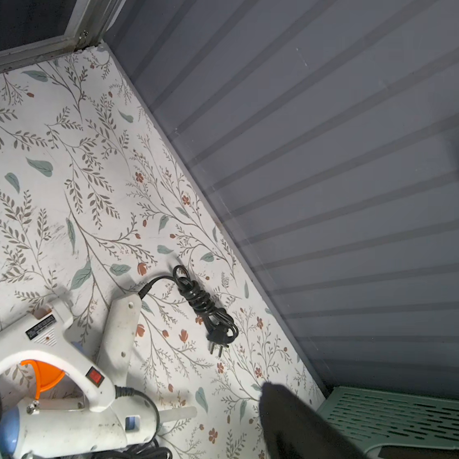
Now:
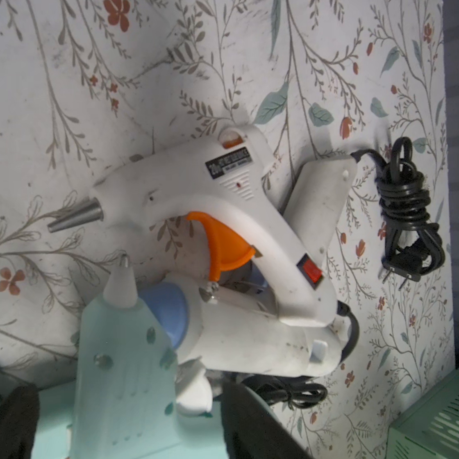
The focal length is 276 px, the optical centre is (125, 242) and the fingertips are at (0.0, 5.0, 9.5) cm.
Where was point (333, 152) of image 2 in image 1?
[137, 285]
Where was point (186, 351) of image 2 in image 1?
[19, 449]
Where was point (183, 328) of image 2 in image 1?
[17, 434]
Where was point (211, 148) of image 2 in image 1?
[29, 321]
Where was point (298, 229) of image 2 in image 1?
[106, 346]
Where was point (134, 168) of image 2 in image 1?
out of view
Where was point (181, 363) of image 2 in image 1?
[19, 458]
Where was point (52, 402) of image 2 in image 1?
out of view
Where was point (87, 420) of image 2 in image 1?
out of view
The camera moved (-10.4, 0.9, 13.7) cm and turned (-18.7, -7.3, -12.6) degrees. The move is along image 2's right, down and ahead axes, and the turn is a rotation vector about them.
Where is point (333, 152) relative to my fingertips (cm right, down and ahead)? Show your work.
In image 1: (137, 285)
Lens distortion: small
Without the rotation = (137, 285) rotated by (18.7, 7.3, 12.6) degrees = (173, 200)
Parallax in x = 173 − 333 = -160 px
Pixels from centre = 173 − 125 = 48 px
Depth = (focal length × move right − pixels from centre × move ahead) ÷ parallax = (276 × (-10.4) − 48 × 13.7) ÷ (-160) = (-2870.4 − 657.6) ÷ (-160) = -3528 ÷ (-160) = 22.1 cm
Right of the camera ≈ 16.6 cm
Down from the camera ≈ -6.8 cm
From the fingertips = (right, down, depth) − fingertips = (16.6, -6.8, 22.1) − (0.0, 5.0, 9.5) = (16.6, -11.8, 12.6) cm
Between the fingers? no
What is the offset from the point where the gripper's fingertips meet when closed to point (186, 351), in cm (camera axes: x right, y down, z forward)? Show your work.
In image 1: (19, 449)
Lens distortion: small
Without the rotation = (19, 449) rotated by (18.7, 7.3, 12.6) degrees = (44, 310)
Parallax in x = 44 − 186 = -142 px
Pixels from centre = 44 − 125 = -81 px
Depth = (focal length × move right − pixels from centre × move ahead) ÷ parallax = (276 × (-10.4) − (-81) × 13.7) ÷ (-142) = (-2870.4 − (-1109.7)) ÷ (-142) = -1760.7 ÷ (-142) = 12.4 cm
Right of the camera ≈ 2.7 cm
Down from the camera ≈ 4.6 cm
From the fingertips = (right, down, depth) − fingertips = (2.7, 4.6, 12.4) − (0.0, 5.0, 9.5) = (2.7, -0.4, 2.9) cm
Between the fingers? no
